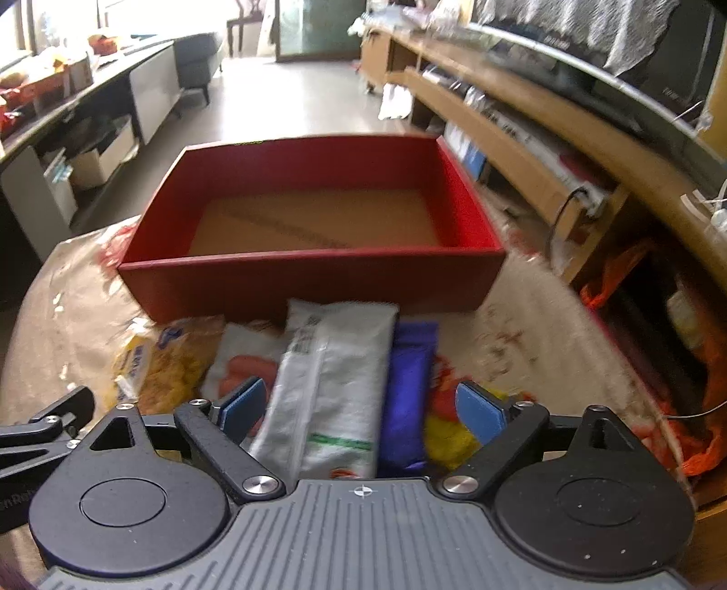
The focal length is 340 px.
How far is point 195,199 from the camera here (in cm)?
30.4

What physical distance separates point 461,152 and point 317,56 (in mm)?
2049

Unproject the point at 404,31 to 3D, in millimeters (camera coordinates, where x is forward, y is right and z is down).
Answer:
(897, 145, -967)

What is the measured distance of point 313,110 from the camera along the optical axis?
1248mm

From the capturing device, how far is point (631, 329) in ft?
1.24

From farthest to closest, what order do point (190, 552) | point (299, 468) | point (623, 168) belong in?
point (623, 168)
point (299, 468)
point (190, 552)

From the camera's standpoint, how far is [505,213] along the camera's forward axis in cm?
61.4

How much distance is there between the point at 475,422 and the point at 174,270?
19.3 cm

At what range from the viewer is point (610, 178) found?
0.35 m

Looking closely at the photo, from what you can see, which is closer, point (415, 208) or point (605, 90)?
point (415, 208)

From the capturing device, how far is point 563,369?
0.781ft

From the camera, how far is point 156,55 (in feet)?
2.58

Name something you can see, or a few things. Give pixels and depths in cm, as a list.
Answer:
- red cardboard box (314, 282): 21.7 cm

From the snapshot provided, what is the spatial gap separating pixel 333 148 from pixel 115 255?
0.25 metres

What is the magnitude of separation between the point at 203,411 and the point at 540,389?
231 millimetres

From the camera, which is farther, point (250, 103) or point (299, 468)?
point (250, 103)

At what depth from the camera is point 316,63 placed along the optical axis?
1.91 m

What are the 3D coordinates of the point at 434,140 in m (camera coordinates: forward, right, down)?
(0.316, 0.073, -0.172)
